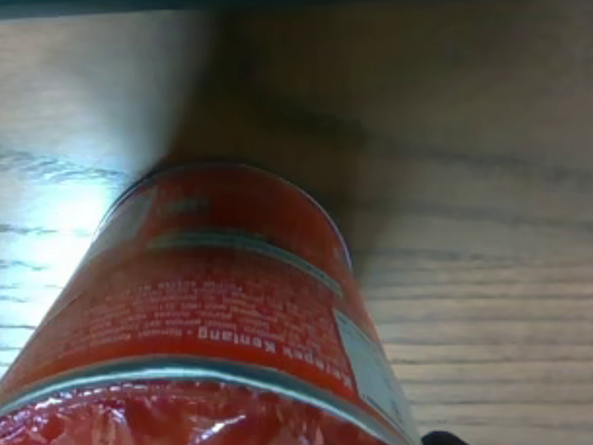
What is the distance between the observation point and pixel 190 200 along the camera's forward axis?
0.125 m

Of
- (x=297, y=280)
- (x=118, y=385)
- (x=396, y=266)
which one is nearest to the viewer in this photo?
(x=118, y=385)

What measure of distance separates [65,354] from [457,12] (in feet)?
0.384

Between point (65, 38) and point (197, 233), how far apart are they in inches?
2.77

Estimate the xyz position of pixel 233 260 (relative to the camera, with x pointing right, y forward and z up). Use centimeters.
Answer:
(-1.0, 9.3, -0.6)

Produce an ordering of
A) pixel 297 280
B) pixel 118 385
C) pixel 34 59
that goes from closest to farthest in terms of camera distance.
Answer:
pixel 118 385, pixel 297 280, pixel 34 59

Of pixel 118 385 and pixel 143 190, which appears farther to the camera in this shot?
pixel 143 190

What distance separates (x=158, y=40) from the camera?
145 mm

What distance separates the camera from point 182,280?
0.084 meters

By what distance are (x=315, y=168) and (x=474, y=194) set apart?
0.038m

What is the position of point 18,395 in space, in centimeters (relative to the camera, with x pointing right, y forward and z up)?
(-3.0, 6.3, -1.9)

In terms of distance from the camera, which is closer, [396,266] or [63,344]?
[63,344]

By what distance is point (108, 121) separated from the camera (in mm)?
149

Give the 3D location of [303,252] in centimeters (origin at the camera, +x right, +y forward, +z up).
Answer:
(0.1, 11.3, -0.5)

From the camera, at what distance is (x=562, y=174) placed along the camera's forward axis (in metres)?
0.161

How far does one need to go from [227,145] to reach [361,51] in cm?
3.7

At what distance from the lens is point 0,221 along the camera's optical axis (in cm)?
15.4

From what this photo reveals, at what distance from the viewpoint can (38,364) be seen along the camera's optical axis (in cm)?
7.0

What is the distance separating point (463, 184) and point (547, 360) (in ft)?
0.175

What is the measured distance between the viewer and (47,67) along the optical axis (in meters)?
0.144

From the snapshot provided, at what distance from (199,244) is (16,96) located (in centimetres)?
7.9

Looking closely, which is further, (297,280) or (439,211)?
(439,211)

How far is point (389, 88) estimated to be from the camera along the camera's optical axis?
152mm
